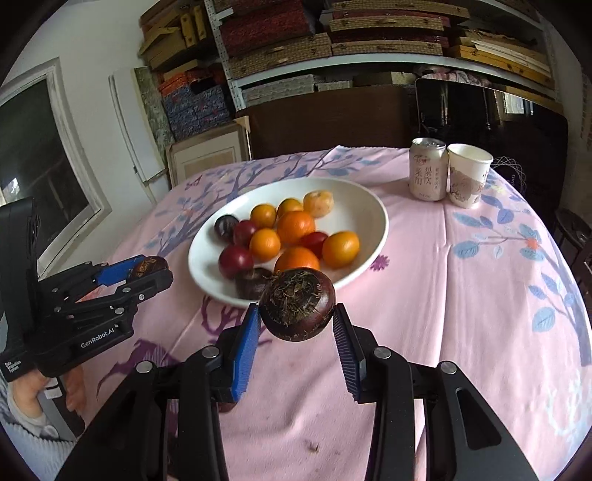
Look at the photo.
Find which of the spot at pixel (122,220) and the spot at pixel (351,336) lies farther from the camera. It's the spot at pixel (122,220).
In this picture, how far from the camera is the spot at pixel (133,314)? Approximately 124 mm.
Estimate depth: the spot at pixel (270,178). I'd say 481 mm.
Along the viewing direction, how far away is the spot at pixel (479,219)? Close to 244 mm.
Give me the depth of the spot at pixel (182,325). Its depth is about 234 mm.
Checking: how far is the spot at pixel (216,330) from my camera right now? About 222 mm from the camera.
